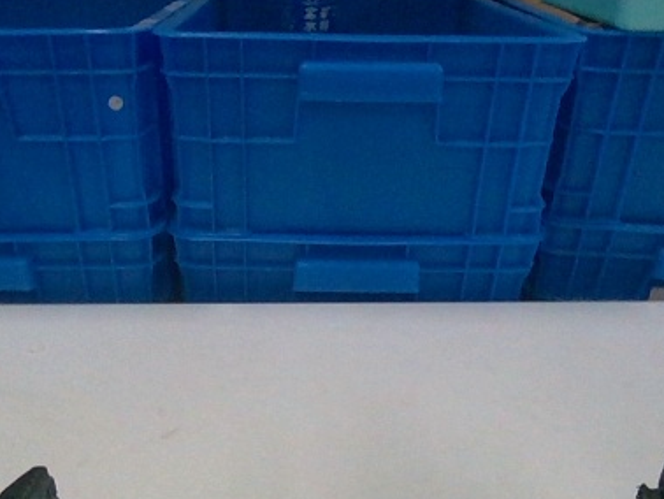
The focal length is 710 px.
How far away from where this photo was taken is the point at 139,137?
1.793 ft

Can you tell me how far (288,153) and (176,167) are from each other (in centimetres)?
9.0

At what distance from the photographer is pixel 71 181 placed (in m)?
0.549

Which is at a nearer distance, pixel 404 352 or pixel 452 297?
pixel 404 352

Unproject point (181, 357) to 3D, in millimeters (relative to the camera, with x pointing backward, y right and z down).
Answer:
(-510, -109, 79)

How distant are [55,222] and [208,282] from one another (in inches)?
5.18

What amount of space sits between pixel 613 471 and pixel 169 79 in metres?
0.402

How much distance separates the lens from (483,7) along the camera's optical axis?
0.786 meters

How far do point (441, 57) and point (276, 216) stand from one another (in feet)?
0.565

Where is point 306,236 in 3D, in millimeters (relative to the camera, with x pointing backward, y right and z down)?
(-588, -21, -10)

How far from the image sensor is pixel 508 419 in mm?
462

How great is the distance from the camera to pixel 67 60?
0.514 metres

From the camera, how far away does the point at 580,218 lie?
636 mm

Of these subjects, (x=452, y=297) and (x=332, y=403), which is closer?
(x=332, y=403)

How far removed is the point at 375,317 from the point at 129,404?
0.686 feet

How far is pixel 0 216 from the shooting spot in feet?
1.827

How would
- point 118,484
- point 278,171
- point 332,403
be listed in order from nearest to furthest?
point 118,484 < point 332,403 < point 278,171

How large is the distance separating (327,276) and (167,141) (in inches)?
6.65

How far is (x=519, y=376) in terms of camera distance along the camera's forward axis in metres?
0.505

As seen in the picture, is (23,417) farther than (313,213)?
No

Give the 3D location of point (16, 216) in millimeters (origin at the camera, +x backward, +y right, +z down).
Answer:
(-558, -249, -26)

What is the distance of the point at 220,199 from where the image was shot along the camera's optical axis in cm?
57.5

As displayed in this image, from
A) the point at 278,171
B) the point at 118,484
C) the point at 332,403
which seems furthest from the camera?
the point at 278,171
